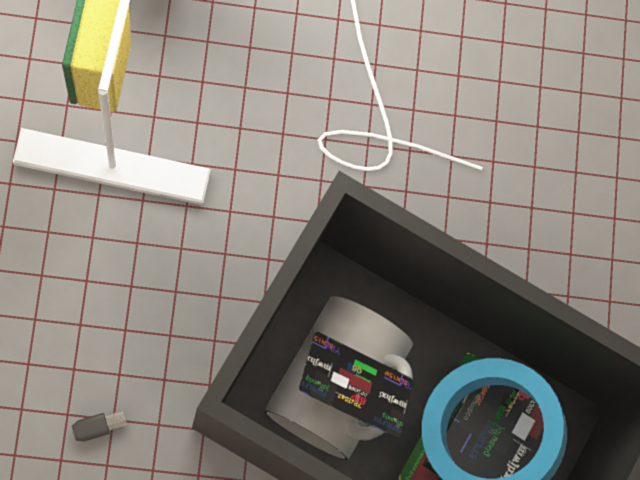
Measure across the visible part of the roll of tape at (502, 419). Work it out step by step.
Real size ≈ 10.3 cm
Edges: (423, 419), (564, 419)
Size in the image = 564 - 423 = 141 px
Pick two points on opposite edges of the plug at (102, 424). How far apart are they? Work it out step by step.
Real size ≈ 4.2 cm
Edges: (73, 433), (124, 418)
Size in the image = √((124 - 73)² + (433 - 418)²) = 53 px
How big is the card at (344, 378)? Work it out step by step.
Real size ≈ 8.5 cm
Edges: (307, 360), (406, 408)
Size in the image = √((406 - 307)² + (408 - 360)²) = 110 px
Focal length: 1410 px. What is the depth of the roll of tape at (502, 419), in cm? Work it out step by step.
Depth = focal length · real size / size in the image = 1410 · 10.3 / 141 = 103.0 cm
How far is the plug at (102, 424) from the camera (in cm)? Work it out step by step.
Depth = focal length · real size / size in the image = 1410 · 4.2 / 53 = 111.7 cm
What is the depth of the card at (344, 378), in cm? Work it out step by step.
Depth = focal length · real size / size in the image = 1410 · 8.5 / 110 = 109.0 cm
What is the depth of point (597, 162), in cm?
122.6
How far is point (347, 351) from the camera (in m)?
1.05
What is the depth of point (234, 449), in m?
1.10
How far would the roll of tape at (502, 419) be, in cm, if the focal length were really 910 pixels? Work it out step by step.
Depth = focal length · real size / size in the image = 910 · 10.3 / 141 = 66.5 cm
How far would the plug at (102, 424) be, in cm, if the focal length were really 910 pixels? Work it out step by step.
Depth = focal length · real size / size in the image = 910 · 4.2 / 53 = 72.1 cm
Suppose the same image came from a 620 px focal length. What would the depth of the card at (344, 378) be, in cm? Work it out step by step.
Depth = focal length · real size / size in the image = 620 · 8.5 / 110 = 47.9 cm
